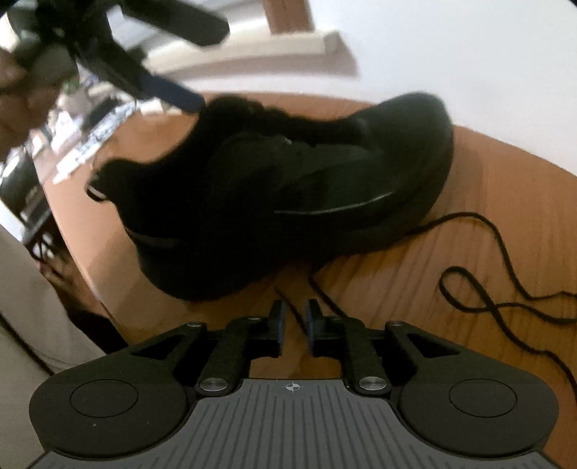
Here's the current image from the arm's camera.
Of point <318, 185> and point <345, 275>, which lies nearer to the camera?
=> point <318, 185>
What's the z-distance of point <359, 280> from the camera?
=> 21.5 centimeters
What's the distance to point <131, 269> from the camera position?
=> 28.0 centimeters
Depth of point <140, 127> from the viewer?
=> 52.0 centimeters
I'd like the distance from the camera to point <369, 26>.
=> 24.5 centimeters
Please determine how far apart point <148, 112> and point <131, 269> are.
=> 49.0 centimeters
